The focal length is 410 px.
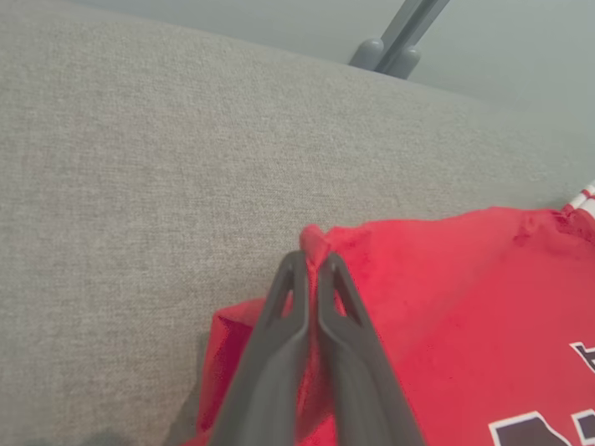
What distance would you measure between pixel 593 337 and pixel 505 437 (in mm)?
105

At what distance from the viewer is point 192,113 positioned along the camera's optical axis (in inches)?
8.08

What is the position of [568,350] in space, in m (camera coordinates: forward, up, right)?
(0.209, -0.070, 0.149)

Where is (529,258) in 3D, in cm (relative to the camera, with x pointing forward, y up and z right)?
(24.0, -2.2, 14.3)

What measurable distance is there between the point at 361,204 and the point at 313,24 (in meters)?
0.426

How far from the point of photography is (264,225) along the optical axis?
0.601 ft

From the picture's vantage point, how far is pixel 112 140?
176 millimetres

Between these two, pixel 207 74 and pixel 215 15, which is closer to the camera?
pixel 207 74

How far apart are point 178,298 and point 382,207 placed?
0.396 feet

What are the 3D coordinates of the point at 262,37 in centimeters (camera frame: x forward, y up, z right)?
(54.9, 24.9, -4.6)

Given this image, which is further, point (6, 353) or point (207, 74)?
point (207, 74)

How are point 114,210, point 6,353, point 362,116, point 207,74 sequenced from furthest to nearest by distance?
point 362,116 > point 207,74 > point 114,210 > point 6,353

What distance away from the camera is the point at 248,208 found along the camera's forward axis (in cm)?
18.5

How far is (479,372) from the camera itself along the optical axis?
0.586ft

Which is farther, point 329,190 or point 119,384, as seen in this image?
point 329,190

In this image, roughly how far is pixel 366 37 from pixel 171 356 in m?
0.576

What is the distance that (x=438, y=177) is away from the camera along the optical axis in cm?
26.2

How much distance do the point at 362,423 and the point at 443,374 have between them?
0.410 ft

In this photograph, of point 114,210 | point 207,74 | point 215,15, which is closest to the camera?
point 114,210

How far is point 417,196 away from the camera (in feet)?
0.792

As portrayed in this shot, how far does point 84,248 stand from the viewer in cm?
14.5

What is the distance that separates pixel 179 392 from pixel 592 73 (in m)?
0.947

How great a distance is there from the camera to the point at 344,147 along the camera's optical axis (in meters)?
0.239
